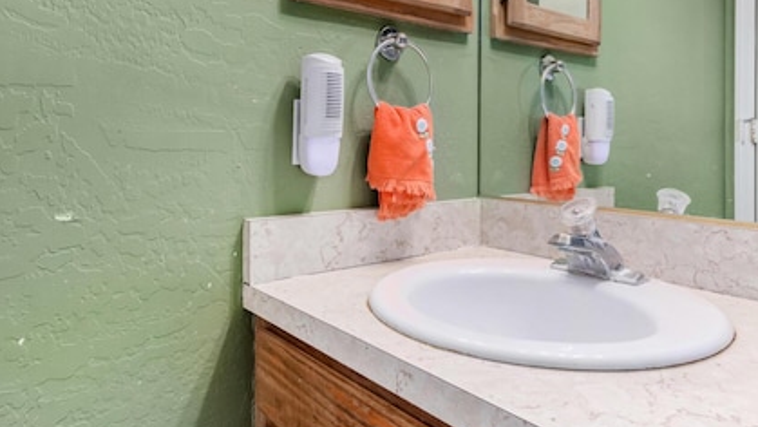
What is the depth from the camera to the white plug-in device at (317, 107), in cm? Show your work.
Opposite edges: (321, 52), (315, 177)
Physical size parallel to the image plane ~ 21.0 cm
Size in pixels = sqrt((321 - 315)**2 + (177 - 52)**2) = 125 px
Focal length ~ 540 px
Depth = focal length * physical size / size in pixels = 540 * 21.0 / 125 = 90.7 cm
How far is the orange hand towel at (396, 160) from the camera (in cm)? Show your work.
Opposite edges: (386, 101), (391, 219)
Physical size parallel to the image plane ~ 21.8 cm
Size in pixels = sqrt((391 - 386)**2 + (219 - 101)**2) = 118 px
Depth = focal length * physical size / size in pixels = 540 * 21.8 / 118 = 99.8 cm
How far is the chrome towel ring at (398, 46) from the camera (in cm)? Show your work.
Opposite edges: (377, 34), (377, 106)
Physical size parallel to the image plane ~ 14.0 cm
Size in pixels = 106 - 34 = 72 px
Depth = focal length * physical size / size in pixels = 540 * 14.0 / 72 = 105.0 cm
